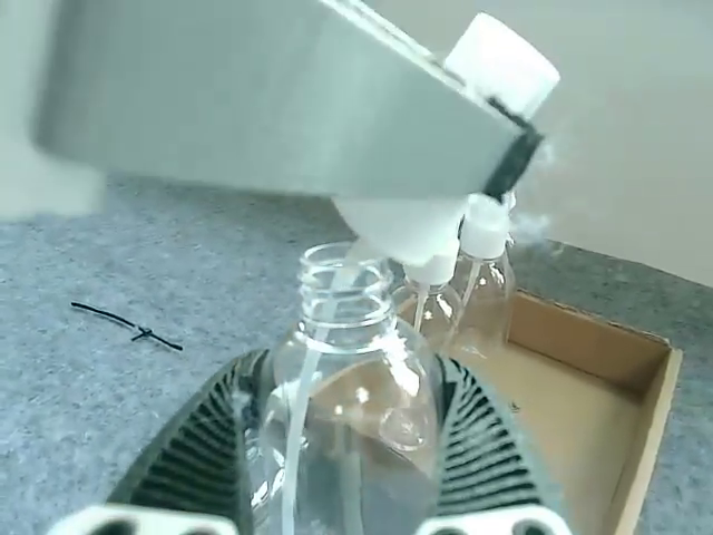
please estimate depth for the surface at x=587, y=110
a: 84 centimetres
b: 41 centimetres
b

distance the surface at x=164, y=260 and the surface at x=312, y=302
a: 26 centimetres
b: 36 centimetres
b

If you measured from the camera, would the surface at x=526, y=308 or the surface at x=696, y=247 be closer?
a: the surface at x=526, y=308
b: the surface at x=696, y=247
a

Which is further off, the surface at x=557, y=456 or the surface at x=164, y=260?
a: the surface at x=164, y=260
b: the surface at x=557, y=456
a

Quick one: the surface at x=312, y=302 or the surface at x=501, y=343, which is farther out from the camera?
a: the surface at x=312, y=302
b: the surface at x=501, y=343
b

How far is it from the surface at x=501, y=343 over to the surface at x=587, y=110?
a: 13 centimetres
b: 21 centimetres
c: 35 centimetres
b

